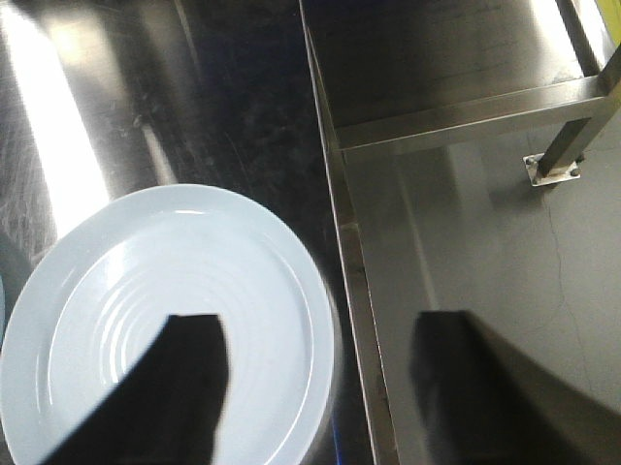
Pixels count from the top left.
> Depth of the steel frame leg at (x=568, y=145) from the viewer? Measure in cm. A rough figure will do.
85 cm
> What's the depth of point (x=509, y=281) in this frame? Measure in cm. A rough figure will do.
101 cm
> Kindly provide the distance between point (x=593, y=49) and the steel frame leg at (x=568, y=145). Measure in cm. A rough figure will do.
17 cm
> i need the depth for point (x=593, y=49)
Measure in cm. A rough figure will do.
73 cm
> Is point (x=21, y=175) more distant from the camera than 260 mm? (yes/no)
yes
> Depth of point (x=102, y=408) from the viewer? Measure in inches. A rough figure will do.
3 in
